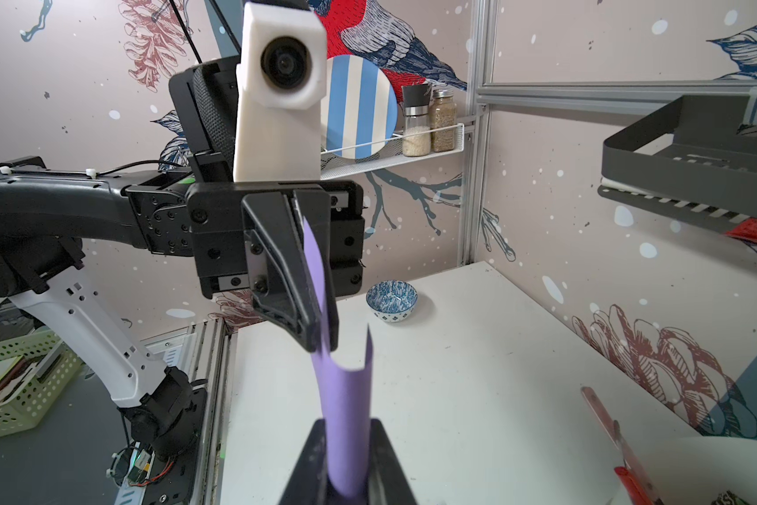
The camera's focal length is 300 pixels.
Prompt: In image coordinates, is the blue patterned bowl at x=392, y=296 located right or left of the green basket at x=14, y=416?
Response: right

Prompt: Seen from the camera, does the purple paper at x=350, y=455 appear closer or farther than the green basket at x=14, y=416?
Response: closer

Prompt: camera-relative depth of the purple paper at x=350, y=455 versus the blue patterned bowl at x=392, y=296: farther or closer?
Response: closer

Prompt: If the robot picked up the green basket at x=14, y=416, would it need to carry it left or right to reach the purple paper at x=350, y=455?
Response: right

